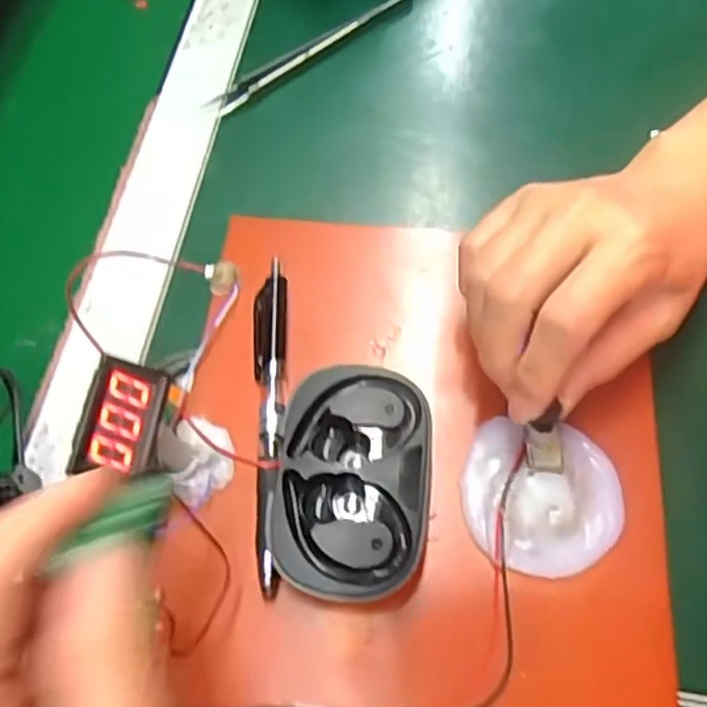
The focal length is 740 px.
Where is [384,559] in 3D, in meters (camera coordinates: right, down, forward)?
(0.011, 0.073, 0.274)

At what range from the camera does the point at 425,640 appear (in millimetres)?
289

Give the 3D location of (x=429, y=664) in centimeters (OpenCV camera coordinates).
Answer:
(2.8, 11.4, 28.5)

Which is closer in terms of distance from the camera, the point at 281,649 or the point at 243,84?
the point at 281,649

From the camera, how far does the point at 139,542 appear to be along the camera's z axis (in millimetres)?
207

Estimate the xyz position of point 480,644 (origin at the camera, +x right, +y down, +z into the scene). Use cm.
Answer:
(4.7, 10.8, 28.7)

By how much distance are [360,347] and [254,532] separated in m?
0.092

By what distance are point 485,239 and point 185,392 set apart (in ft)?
0.508

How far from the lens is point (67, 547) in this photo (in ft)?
0.656

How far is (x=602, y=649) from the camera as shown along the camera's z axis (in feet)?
0.938

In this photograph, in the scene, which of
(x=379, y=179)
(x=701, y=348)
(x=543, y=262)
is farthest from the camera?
(x=379, y=179)

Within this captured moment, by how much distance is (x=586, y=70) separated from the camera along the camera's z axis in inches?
16.59

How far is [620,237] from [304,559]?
0.162m

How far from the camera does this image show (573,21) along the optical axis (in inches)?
17.02

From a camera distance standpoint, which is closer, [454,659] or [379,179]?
[454,659]

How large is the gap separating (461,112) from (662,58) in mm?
128

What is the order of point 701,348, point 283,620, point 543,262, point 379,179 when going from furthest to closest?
point 379,179 → point 701,348 → point 283,620 → point 543,262

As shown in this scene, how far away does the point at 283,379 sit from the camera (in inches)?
12.79

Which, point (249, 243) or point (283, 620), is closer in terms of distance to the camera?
point (283, 620)

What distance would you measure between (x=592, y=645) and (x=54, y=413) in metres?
0.249

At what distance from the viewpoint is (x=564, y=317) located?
0.835ft

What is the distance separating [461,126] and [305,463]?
21.8 cm

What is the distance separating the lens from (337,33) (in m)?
0.430
